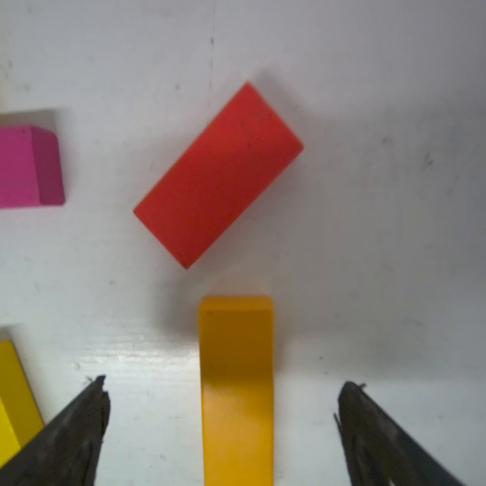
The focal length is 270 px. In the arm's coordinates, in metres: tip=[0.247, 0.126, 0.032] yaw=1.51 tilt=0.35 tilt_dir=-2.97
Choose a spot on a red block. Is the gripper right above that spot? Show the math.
Red block: pixel (248, 146)
Where the gripper would land: (229, 377)
Offset right in the picture ~ 0.005 m
Offset up in the picture ~ 0.081 m
Picture right, in the arm's axes = (cos(yaw), sin(yaw)) = (cos(1.51), sin(1.51)) = (0.061, 0.998)
Picture up, in the arm's axes = (-sin(yaw), cos(yaw)) = (-0.998, 0.061)
Move = offset right * picture right + offset up * picture up = 0.005 * (0.061, 0.998) + 0.081 * (-0.998, 0.061) = (-0.081, 0.010) m
New position = tip + move = (0.247, 0.126) + (-0.081, 0.010) = (0.166, 0.136) m
Length of the move = sqrt((-0.081)**2 + 0.010**2) = 0.082 m
Lined up (within 0.02 m)? 0.082 >= 0.02, so no
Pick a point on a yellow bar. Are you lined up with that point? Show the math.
Yellow bar: pixel (234, 319)
Where the gripper would land: (229, 377)
Offset right in the picture ~ 0.002 m
Offset up in the picture ~ 0.022 m
Picture right, in the arm's axes = (cos(yaw), sin(yaw)) = (cos(1.51), sin(1.51)) = (0.061, 0.998)
Picture up, in the arm's axes = (-sin(yaw), cos(yaw)) = (-0.998, 0.061)
Move = offset right * picture right + offset up * picture up = 0.002 * (0.061, 0.998) + 0.022 * (-0.998, 0.061) = (-0.022, 0.003) m
New position = tip + move = (0.247, 0.126) + (-0.022, 0.003) = (0.225, 0.129) m
Length of the move = sqrt((-0.022)**2 + 0.003**2) = 0.022 m
Lined up (within 0.02 m)? 0.022 >= 0.02, so no
